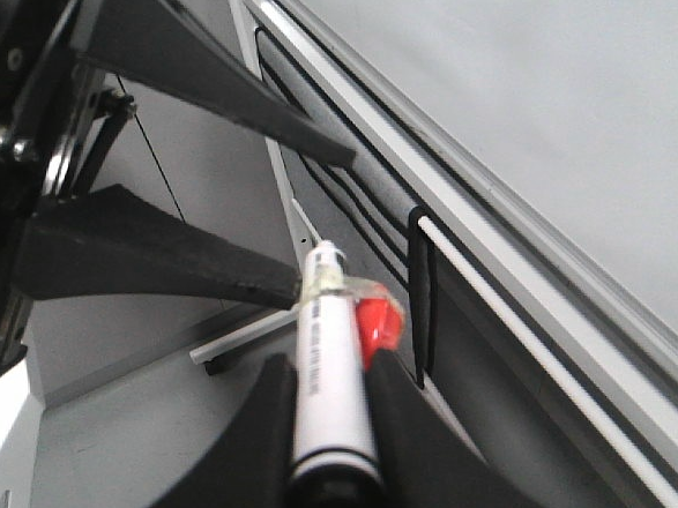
[request] At what distance from the camera does pixel (566, 58) appear?
[reply] 0.232 m.
[request] At what distance from the camera does pixel (266, 286) appear?
[reply] 0.150 m.
[request] At what distance from the camera does pixel (129, 193) appear?
[reply] 0.174 m.
